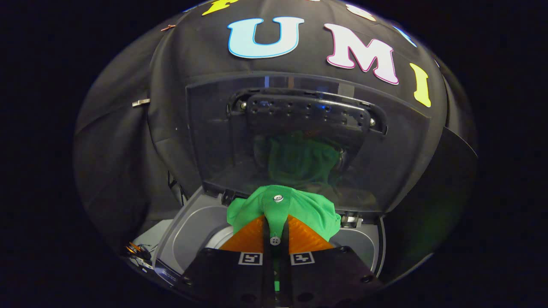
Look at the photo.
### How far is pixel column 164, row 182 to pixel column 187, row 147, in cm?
It's about 42.3 cm.

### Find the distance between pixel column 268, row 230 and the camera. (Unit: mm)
The camera is 103 mm from pixel column 268, row 230.

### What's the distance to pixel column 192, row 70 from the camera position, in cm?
It's 41.3 cm away.

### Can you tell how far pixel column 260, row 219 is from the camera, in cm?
Depth: 12.2 cm.

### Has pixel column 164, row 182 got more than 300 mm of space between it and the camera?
Yes

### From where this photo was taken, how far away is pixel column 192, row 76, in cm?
Depth: 43.3 cm.

